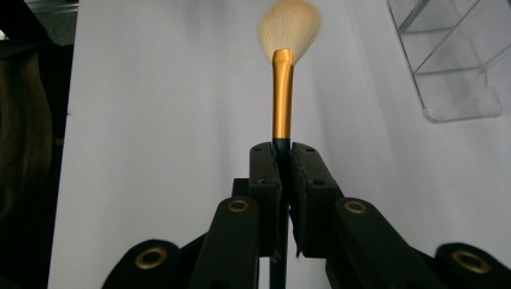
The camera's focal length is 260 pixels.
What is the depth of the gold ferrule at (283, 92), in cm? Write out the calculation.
Physical span ~ 2.9 cm
Endpoints: (283, 49), (283, 137)
Span in the image = 137 - 49 = 88 px
Distance = focal length * physical span / span in the image = 260 * 2.9 / 88 = 8.6 cm
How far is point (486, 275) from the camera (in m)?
0.049
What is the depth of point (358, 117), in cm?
20.0
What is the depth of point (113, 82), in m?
0.223
